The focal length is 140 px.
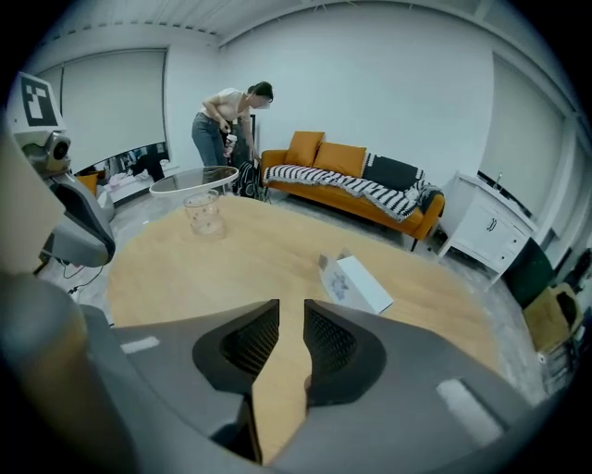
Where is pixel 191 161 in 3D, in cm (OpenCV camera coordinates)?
(-198.4, -140.4, 218.6)

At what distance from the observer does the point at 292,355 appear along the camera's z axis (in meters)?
0.148

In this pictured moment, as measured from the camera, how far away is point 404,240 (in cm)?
118.1

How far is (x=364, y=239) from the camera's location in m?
0.365

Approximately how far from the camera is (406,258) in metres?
0.313

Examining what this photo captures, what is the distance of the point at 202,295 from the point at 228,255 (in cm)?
10.1

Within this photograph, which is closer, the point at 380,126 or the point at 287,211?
the point at 287,211

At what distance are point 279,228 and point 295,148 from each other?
60.50 inches

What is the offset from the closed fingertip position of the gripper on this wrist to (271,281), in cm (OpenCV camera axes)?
(-3.2, 3.2, 13.2)

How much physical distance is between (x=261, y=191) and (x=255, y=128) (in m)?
1.220

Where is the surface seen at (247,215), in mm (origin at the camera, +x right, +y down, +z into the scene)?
(-141, -57, 416)

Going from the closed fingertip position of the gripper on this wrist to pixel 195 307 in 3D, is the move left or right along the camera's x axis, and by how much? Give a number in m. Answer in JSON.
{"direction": "left", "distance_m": 0.148}

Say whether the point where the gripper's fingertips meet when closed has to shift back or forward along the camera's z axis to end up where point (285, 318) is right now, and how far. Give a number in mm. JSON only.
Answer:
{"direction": "forward", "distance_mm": 83}

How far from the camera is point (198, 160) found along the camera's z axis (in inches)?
90.45

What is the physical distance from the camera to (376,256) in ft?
1.020

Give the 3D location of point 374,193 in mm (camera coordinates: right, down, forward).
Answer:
(644, -328, 1010)

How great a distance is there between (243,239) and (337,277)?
0.228 meters

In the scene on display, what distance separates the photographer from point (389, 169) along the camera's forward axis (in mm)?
1252

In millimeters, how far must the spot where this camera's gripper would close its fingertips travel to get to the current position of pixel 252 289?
138

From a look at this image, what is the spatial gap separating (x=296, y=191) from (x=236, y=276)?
4.038ft

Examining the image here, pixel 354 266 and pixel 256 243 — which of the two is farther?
pixel 256 243

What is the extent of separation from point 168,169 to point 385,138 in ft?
10.986

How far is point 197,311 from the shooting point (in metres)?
0.177

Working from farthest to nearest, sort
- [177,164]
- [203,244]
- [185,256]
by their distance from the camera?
[177,164] > [203,244] > [185,256]

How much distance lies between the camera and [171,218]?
0.369 meters

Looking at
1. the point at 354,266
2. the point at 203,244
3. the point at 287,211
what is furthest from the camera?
the point at 287,211

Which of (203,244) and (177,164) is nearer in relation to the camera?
(203,244)
